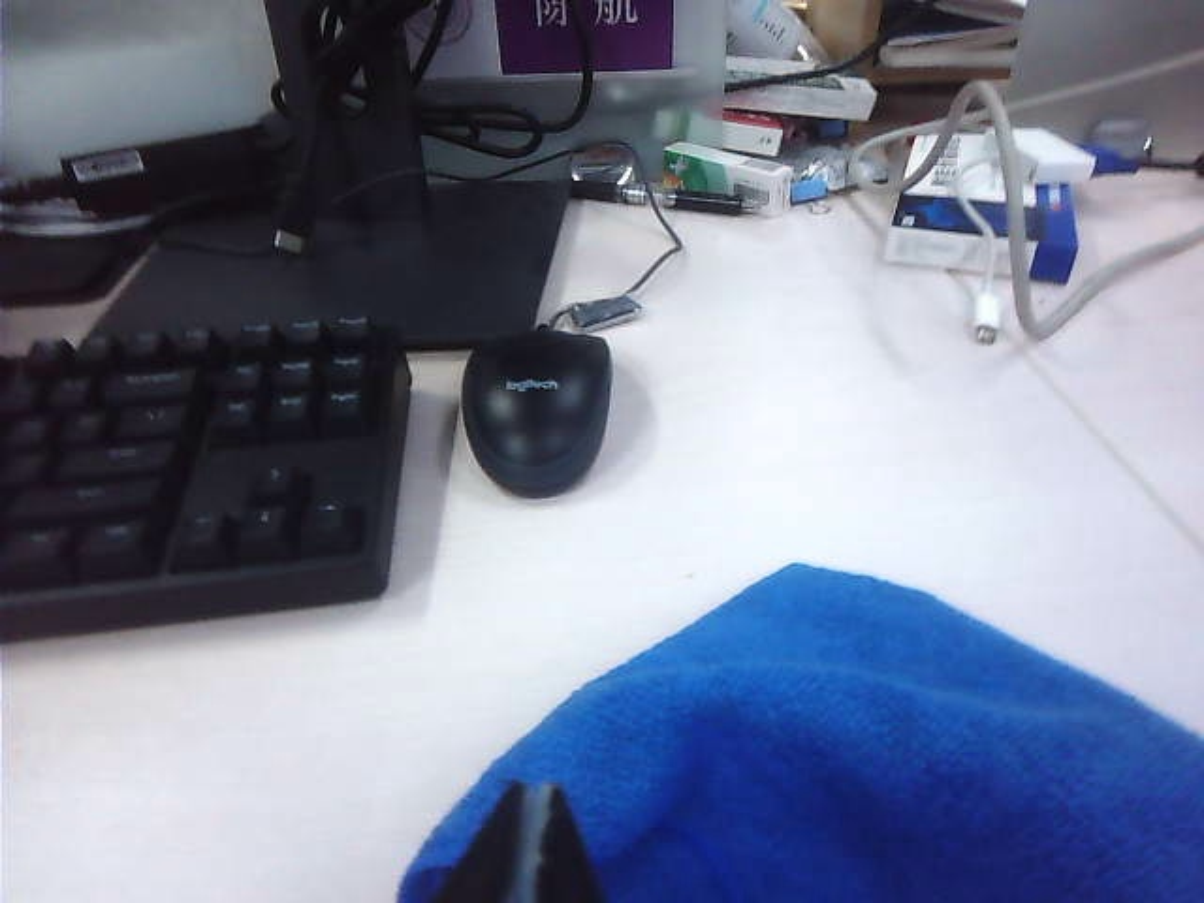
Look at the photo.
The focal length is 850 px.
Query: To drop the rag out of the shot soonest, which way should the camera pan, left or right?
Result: left
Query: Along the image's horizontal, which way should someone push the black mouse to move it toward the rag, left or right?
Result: right
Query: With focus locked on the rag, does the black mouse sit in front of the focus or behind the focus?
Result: behind the focus
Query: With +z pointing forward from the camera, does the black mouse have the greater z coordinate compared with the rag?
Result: yes
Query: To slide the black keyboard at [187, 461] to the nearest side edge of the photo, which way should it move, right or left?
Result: left
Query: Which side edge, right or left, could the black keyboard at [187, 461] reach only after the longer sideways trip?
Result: right
